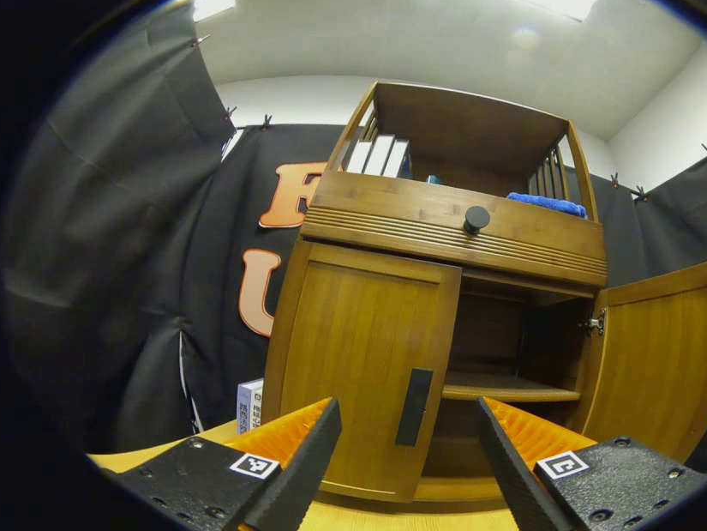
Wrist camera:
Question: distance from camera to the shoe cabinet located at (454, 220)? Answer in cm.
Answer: 43.1 centimeters.

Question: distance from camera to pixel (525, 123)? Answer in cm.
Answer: 59.7 centimeters.

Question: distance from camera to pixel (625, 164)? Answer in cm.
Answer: 112.3 centimeters.

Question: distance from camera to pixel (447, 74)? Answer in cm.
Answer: 149.2 centimeters.

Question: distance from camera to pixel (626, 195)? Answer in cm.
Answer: 71.5 centimeters.

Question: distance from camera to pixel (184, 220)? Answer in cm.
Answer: 89.6 centimeters.

